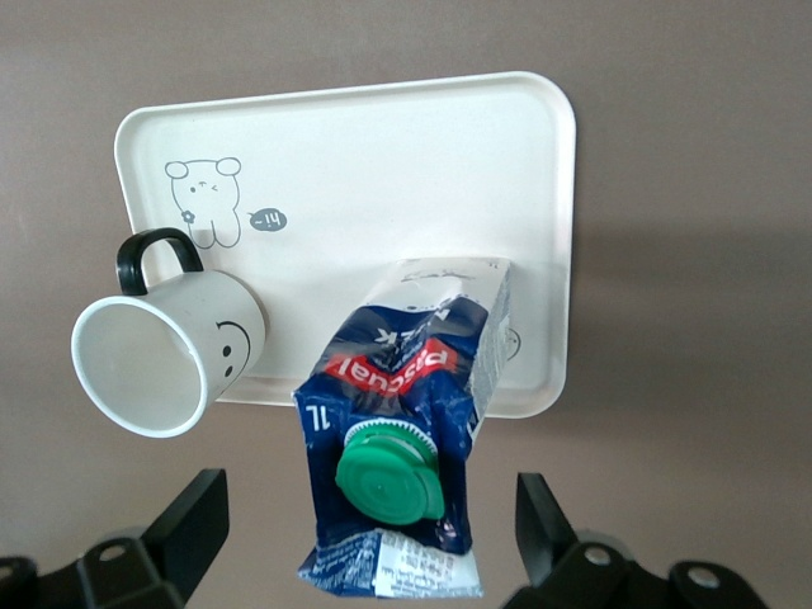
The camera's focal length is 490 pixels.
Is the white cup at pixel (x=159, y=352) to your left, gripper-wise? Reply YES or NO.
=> YES.
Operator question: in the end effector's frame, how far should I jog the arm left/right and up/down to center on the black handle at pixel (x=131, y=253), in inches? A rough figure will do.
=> Left 6 in; up 3 in.
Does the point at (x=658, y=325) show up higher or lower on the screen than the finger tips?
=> Higher.
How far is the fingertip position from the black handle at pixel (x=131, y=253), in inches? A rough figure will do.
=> 9 in.
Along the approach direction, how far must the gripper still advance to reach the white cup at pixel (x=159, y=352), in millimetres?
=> 194 mm.
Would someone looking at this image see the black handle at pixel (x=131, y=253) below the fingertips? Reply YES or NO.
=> NO.
